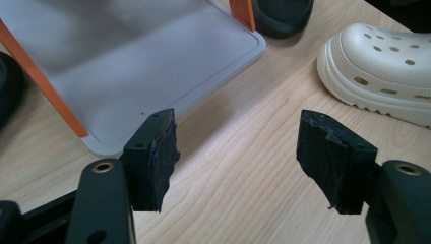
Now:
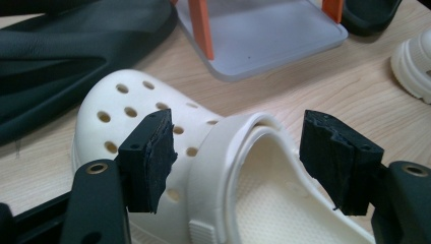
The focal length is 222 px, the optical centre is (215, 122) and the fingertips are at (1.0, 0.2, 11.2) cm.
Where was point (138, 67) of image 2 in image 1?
out of view
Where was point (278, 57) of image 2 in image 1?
[183, 100]
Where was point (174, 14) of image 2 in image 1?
[17, 76]
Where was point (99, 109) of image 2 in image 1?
out of view
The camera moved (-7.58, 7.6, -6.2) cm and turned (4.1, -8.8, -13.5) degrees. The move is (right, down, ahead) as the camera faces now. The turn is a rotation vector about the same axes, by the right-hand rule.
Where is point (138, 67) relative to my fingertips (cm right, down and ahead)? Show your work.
In image 1: out of view, so can't triangulate
Depth ~ 24.9 cm
Right of the camera = (x - centre x) * depth / focal length = (138 - 215) * 24.9 / 222 = -8.6 cm
Down from the camera = (y - centre y) * depth / focal length = (67 - 122) * 24.9 / 222 = -6.2 cm
From the fingertips = (right, down, depth) - fingertips = (-8.6, -6.2, 24.9) - (1.0, 0.2, 11.2) = (-9.6, -6.4, 13.7) cm
Between the fingers? no
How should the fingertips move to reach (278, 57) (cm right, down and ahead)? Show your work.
In image 1: (183, 100)
Lens distortion: small
Corrected for the turn = (183, 100) rotated by (-4.1, 8.8, 13.5) degrees = (221, 113)
Shift in x = 221 - 278 = -57 px
Pixels from centre = 221 - 215 = 6 px
Depth = (focal length * move right - pixels from centre * move ahead) / shift = (222 * (-7.58) - 6 * (-6.2)) / (-57) = (-1682.76 - (-37.2)) / (-57) = -1645.56 / (-57) = 28.9 cm
Right of the camera = (x - centre x) * depth / focal length = (278 - 215) * 28.9 / 222 = 8.2 cm
Down from the camera = (y - centre y) * depth / focal length = (57 - 122) * 28.9 / 222 = -8.5 cm
From the fingertips = (right, down, depth) - fingertips = (8.2, -8.5, 28.9) - (1.0, 0.2, 11.2) = (7.2, -8.7, 17.7) cm
Between the fingers? no
